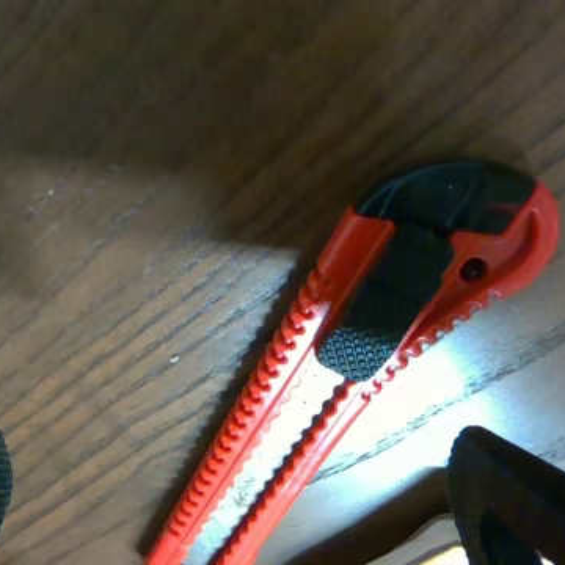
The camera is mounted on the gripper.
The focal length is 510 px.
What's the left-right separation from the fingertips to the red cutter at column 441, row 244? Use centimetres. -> right: 4.1 cm
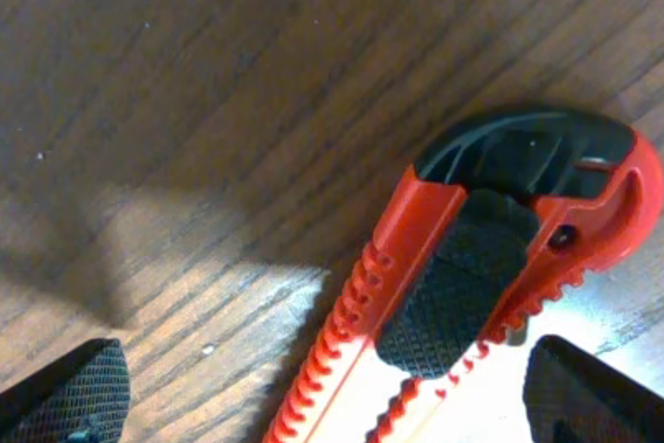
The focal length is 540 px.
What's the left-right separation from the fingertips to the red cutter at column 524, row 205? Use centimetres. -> right: 3.1 cm
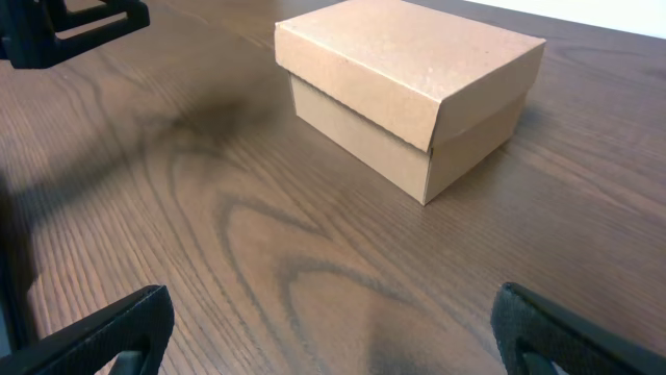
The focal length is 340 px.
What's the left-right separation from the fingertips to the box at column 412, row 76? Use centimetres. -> right: 5.6 cm
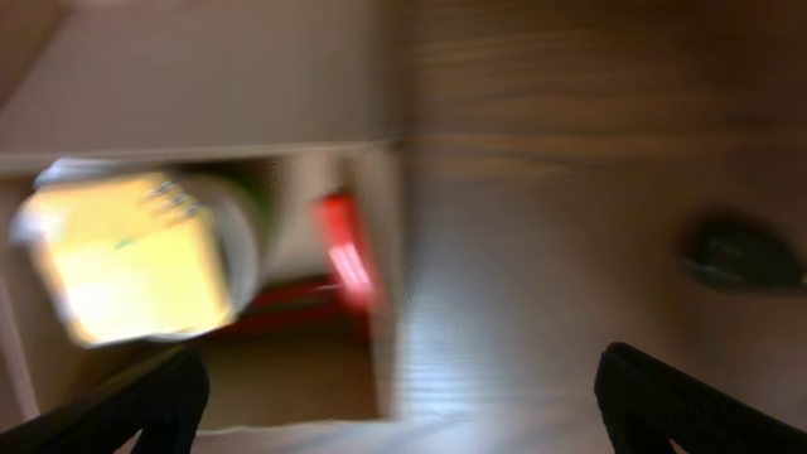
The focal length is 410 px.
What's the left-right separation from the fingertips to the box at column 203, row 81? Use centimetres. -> left: 10.0 cm
